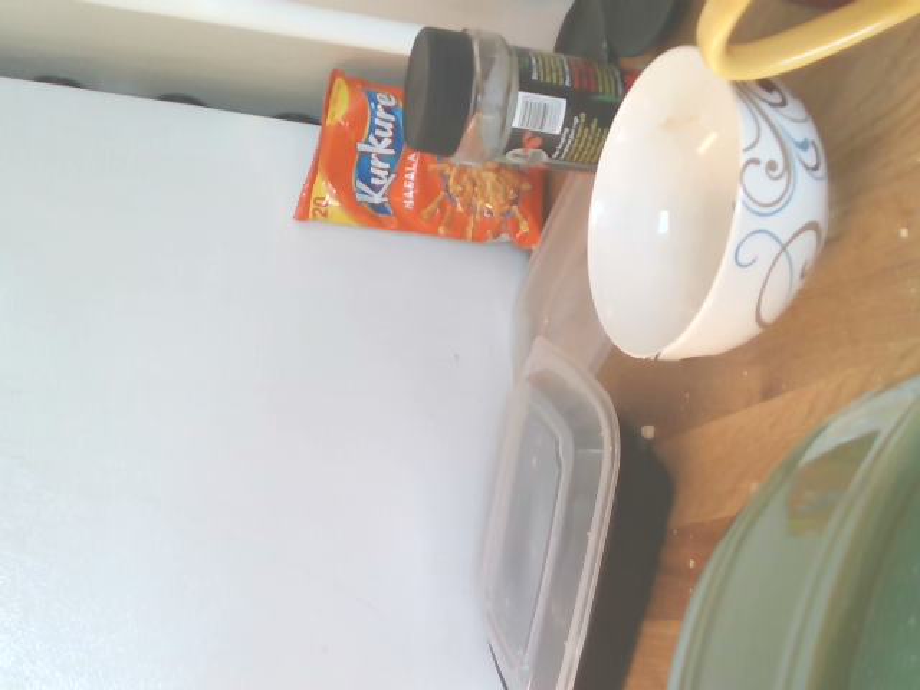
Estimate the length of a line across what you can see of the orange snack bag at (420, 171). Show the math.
Physical size: about 19.1 cm
Edges: (319, 145), (543, 203)
Apparent size = sqrt((543 - 319)^2 + (203 - 145)^2) = 231 px
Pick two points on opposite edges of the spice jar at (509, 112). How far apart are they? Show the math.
Physical size: about 5.8 cm
Edges: (497, 158), (527, 50)
Apparent size = sqrt((527 - 497)^2 + (158 - 50)^2) = 112 px
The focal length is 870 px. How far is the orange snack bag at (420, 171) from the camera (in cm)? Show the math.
Depth = focal length * physical size / apparent size = 870 * 19.1 / 231 = 71.9 cm
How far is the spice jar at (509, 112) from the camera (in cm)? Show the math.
Depth = focal length * physical size / apparent size = 870 * 5.8 / 112 = 45.1 cm
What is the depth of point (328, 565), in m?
0.632
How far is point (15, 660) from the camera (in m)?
0.558
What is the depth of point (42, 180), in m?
0.667
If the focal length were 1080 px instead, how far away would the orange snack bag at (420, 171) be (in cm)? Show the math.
Depth = focal length * physical size / apparent size = 1080 * 19.1 / 231 = 89.3 cm
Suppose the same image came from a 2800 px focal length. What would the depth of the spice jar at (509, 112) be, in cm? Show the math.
Depth = focal length * physical size / apparent size = 2800 * 5.8 / 112 = 145.0 cm
